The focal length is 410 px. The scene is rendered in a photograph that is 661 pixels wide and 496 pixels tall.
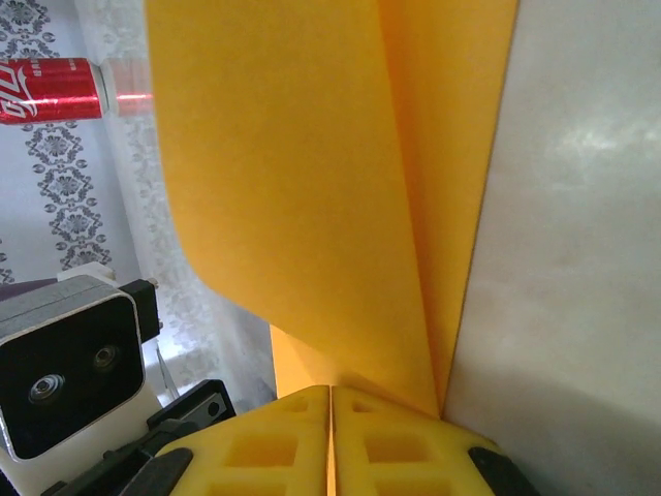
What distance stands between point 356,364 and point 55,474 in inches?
4.90

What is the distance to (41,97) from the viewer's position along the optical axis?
0.419 metres

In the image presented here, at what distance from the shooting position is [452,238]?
0.204 feet

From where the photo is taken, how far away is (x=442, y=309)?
0.068 m

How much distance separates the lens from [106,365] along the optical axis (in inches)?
5.24

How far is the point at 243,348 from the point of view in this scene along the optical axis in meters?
0.192

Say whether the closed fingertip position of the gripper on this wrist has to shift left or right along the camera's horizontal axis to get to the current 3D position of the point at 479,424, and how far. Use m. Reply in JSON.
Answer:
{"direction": "right", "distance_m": 0.024}

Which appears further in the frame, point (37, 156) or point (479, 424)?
point (37, 156)

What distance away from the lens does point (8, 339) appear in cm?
10.5

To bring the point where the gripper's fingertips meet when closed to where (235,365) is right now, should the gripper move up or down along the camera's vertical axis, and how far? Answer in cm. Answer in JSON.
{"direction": "down", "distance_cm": 2.4}

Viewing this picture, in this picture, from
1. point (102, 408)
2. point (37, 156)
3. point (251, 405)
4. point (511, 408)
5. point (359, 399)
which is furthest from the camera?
point (37, 156)

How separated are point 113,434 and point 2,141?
1.982 feet

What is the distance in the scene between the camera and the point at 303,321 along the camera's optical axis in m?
0.082

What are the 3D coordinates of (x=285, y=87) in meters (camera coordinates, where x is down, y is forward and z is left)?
(-0.027, 0.066, 0.007)

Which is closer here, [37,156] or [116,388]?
[116,388]

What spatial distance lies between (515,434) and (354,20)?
0.067 meters

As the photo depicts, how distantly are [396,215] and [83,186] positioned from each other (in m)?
0.682

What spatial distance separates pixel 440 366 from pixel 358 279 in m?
0.021

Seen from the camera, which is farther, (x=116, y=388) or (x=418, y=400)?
(x=116, y=388)

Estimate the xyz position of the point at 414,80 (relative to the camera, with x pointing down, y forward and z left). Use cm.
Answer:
(-2.6, 6.1, -1.3)

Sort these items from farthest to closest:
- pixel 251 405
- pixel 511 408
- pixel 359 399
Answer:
pixel 251 405 > pixel 359 399 > pixel 511 408

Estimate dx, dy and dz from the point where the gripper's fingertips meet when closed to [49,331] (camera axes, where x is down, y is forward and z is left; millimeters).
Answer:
(-13, 20, 80)

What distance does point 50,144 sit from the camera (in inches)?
23.24

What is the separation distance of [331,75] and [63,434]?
13.3 cm

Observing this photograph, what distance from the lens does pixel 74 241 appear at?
626 millimetres

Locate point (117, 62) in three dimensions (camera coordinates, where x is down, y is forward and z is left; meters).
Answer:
(-0.154, 0.326, 0.173)

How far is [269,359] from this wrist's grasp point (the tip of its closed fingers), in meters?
0.071
